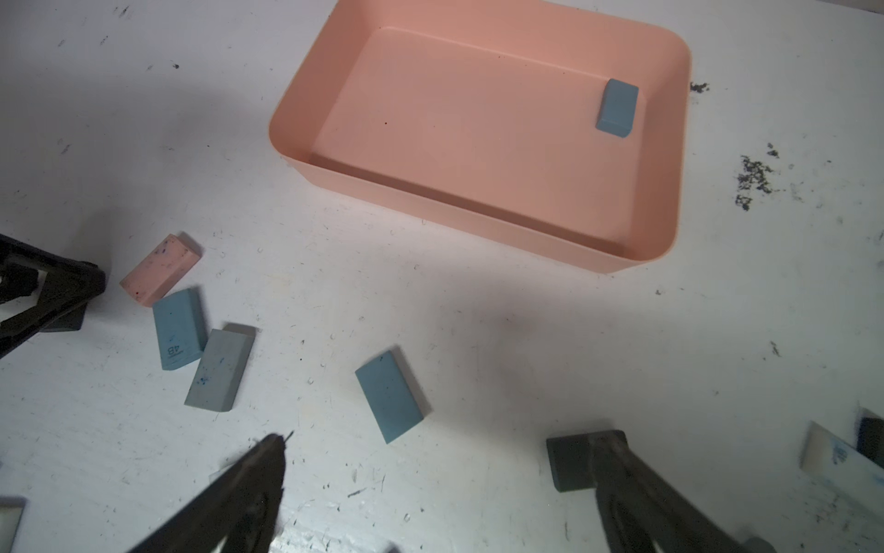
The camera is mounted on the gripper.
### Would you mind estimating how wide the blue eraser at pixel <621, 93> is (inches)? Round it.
approx. 1 inch

